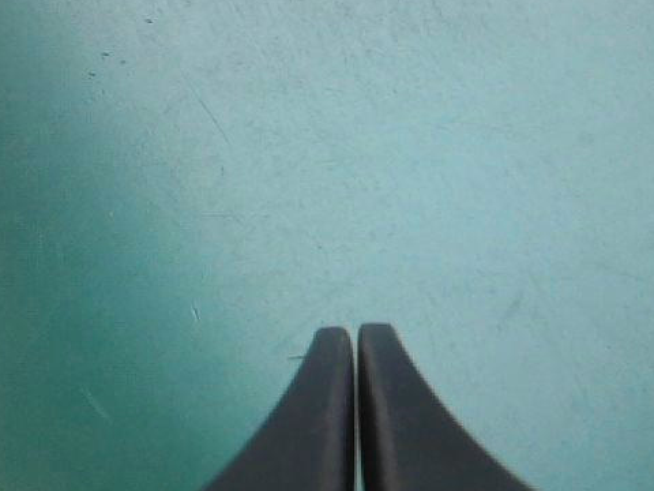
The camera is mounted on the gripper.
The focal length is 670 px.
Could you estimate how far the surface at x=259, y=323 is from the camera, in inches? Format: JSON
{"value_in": 12.1}
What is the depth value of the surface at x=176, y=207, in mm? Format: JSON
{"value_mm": 326}
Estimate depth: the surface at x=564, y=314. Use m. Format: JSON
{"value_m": 0.309}
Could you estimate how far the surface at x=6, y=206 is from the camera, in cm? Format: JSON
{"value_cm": 32.5}
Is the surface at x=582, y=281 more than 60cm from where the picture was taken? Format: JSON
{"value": false}
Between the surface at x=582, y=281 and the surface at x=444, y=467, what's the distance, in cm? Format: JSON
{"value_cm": 26.2}
